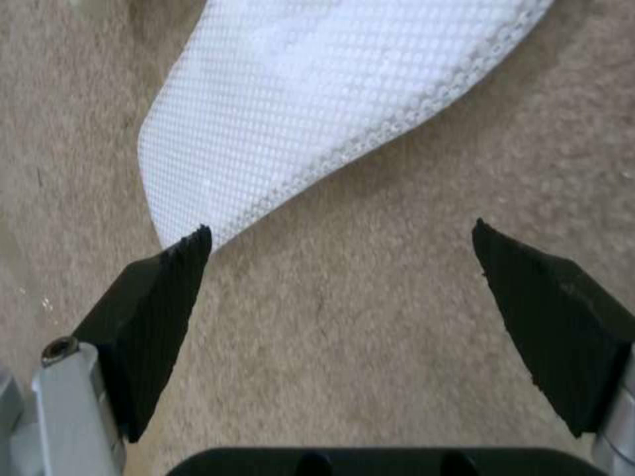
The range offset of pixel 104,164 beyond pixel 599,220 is 14.7 cm.
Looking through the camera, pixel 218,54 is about 16.8 cm away.
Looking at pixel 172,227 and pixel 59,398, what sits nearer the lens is pixel 59,398.
